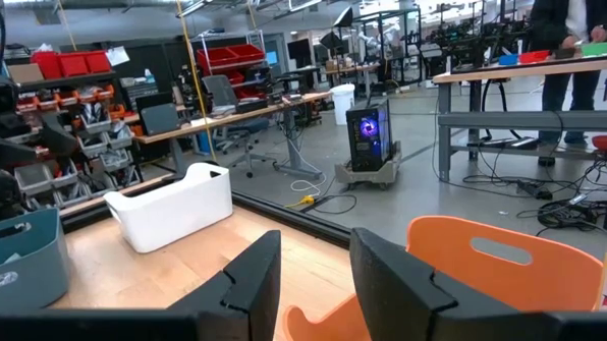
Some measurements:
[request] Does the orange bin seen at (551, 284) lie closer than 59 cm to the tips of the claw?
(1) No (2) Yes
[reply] 2
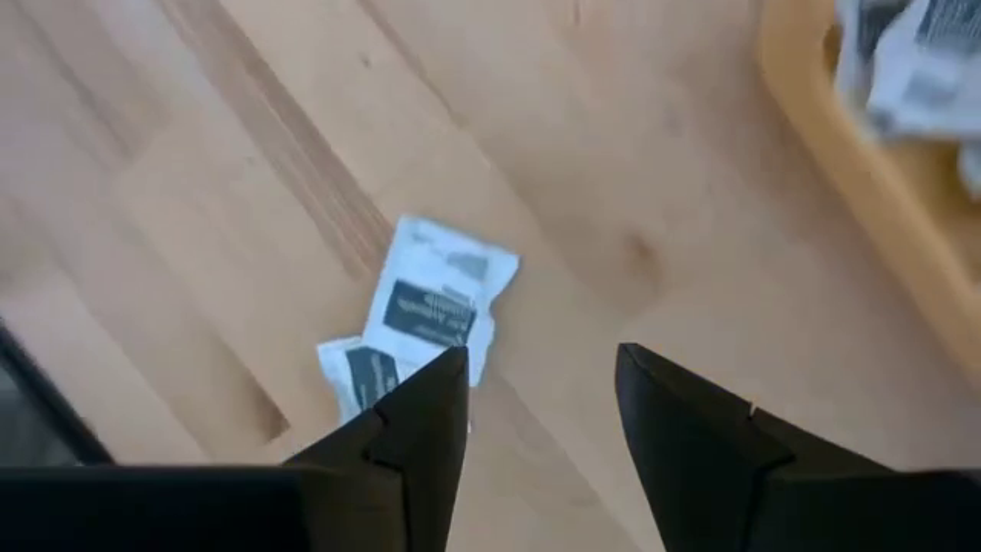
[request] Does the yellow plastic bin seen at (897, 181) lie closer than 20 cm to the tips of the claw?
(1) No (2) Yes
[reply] 2
